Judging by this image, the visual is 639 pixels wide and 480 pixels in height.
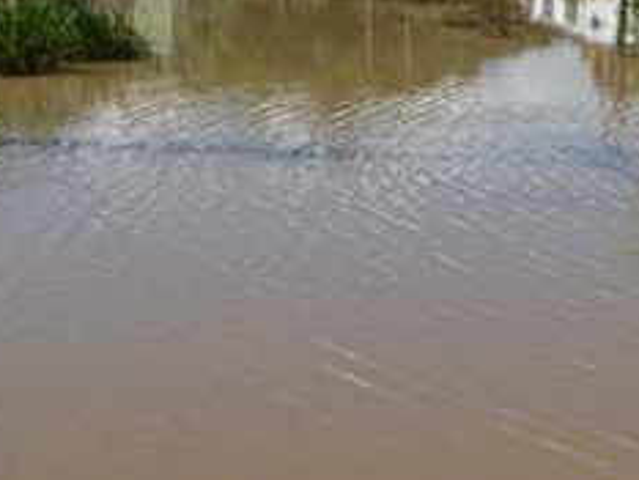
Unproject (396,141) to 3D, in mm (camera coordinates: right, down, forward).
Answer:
(600, -773, 11469)

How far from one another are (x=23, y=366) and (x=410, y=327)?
1652 millimetres

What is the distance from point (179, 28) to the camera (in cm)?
2060

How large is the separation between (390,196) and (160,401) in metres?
3.89

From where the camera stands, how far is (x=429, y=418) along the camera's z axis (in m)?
5.50

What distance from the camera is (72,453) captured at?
5.22m

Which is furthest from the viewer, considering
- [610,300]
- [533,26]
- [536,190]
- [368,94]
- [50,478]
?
[533,26]

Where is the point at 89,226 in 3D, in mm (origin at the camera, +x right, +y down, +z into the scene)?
(-1280, -83, 8517)

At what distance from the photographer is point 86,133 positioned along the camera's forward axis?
38.5 feet

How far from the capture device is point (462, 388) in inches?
230

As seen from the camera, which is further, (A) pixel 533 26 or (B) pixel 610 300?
(A) pixel 533 26

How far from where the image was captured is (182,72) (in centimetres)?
1568

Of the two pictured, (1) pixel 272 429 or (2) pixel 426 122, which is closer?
(1) pixel 272 429

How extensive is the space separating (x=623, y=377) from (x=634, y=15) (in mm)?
14223

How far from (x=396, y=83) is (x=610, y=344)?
29.8ft

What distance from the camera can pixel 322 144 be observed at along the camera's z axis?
11285mm

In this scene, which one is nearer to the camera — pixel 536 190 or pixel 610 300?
pixel 610 300

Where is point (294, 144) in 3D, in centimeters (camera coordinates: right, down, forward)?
(-18, -73, 1127)

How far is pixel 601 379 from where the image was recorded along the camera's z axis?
19.4 feet

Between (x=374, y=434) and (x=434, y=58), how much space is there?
12612 millimetres

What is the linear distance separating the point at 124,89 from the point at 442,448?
9654 mm

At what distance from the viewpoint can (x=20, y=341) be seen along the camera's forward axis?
6.46 m

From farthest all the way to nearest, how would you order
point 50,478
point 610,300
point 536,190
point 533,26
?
point 533,26 → point 536,190 → point 610,300 → point 50,478
